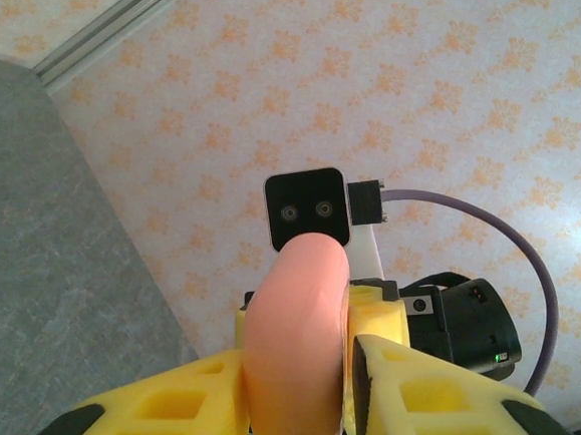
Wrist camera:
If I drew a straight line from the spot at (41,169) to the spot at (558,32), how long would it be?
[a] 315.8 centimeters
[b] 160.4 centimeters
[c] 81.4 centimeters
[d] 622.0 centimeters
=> [c]
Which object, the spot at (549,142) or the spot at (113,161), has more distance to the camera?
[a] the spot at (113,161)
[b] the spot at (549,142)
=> [a]
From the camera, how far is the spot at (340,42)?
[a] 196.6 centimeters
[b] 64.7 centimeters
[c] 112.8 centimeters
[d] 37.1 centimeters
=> [b]
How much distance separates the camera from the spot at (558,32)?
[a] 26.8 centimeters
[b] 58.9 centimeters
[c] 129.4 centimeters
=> [b]
